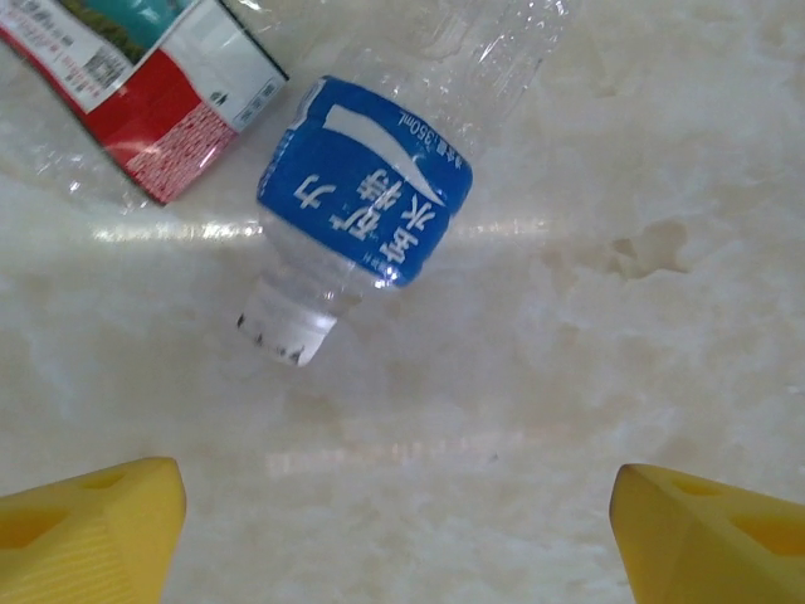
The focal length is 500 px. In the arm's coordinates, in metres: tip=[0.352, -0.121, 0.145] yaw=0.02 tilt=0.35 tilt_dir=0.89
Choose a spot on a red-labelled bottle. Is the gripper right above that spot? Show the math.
Red-labelled bottle: pixel (161, 92)
Where the gripper would land: (330, 330)
Offset right in the picture ≈ -0.056 m
Offset up in the picture ≈ 0.089 m
Picture right, in the arm's axes = (cos(yaw), sin(yaw)) = (cos(0.02), sin(0.02)) = (1.000, 0.020)
Picture up, in the arm's axes = (-sin(yaw), cos(yaw)) = (-0.020, 1.000)
Move = offset right × picture right + offset up × picture up = -0.056 × (1.000, 0.020) + 0.089 × (-0.020, 1.000) = (-0.058, 0.088) m
Target = tip + move = (0.352, -0.121) + (-0.058, 0.088) = (0.294, -0.033) m
Distance to move = √((-0.058)² + 0.088²) = 0.105 m
Lined up (within 0.02 m)? 0.105 ≥ 0.02, so no
